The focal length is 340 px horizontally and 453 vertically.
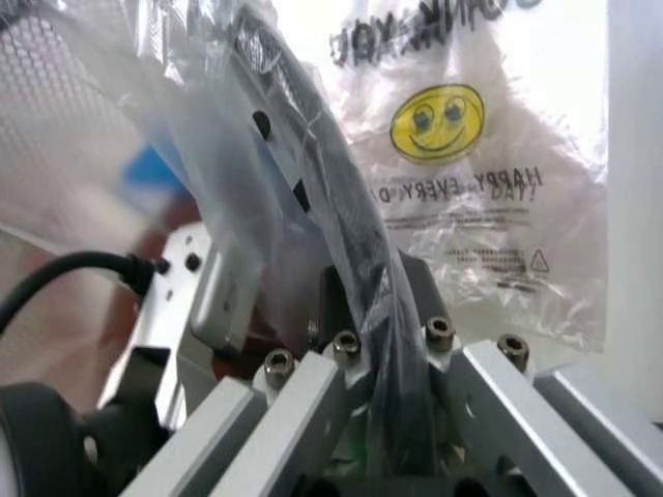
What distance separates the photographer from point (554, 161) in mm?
299

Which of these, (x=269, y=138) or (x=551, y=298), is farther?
(x=551, y=298)

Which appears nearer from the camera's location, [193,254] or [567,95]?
[193,254]

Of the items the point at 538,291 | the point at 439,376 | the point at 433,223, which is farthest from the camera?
the point at 433,223

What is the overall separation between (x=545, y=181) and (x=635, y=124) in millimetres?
146

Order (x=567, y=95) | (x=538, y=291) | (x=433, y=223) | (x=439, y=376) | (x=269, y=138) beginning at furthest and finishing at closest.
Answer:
1. (x=433, y=223)
2. (x=538, y=291)
3. (x=567, y=95)
4. (x=269, y=138)
5. (x=439, y=376)

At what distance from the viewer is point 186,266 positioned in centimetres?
13.8

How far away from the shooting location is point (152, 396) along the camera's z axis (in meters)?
0.118

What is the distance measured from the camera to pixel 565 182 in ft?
0.966

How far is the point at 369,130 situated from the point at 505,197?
167 mm

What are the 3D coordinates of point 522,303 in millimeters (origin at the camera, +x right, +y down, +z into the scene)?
(201, 41, 347)

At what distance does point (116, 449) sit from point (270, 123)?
0.092 meters

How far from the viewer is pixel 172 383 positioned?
0.118 meters

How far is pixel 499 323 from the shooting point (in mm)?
367

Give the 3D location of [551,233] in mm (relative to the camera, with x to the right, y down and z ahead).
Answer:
(208, -13, 311)

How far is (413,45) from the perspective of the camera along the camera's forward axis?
1.264ft

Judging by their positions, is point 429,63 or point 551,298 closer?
point 551,298

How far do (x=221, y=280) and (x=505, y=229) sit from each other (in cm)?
31.6

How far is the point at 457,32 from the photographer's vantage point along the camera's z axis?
0.360 metres

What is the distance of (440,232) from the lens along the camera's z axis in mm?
398

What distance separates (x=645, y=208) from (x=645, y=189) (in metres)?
0.016

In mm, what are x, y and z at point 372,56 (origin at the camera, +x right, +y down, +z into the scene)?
(53, -176, 404)

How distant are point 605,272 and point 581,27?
156 mm
